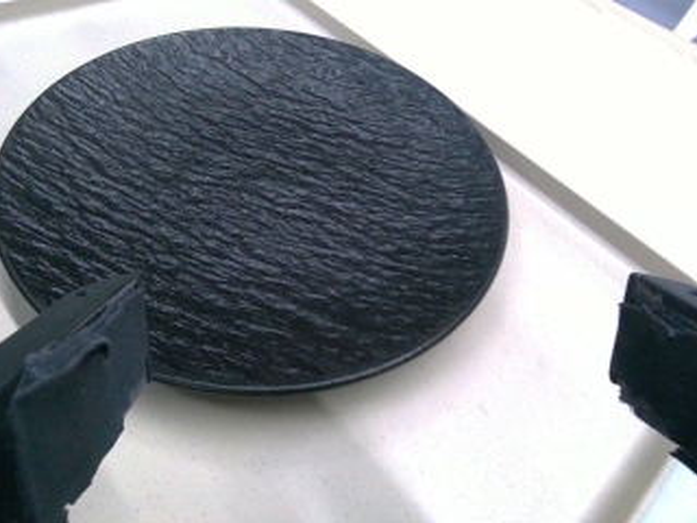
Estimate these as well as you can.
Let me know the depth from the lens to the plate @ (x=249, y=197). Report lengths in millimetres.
203 millimetres.
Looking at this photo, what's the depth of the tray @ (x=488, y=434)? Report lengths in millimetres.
170 millimetres.
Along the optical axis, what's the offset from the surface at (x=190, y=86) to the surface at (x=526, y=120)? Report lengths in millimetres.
60 millimetres.
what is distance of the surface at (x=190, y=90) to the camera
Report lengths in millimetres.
231 millimetres.
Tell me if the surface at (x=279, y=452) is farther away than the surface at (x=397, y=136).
No.
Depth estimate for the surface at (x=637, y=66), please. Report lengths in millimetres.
357 millimetres.
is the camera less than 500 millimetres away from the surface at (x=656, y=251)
Yes.
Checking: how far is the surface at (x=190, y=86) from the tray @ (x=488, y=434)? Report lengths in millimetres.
206 millimetres.
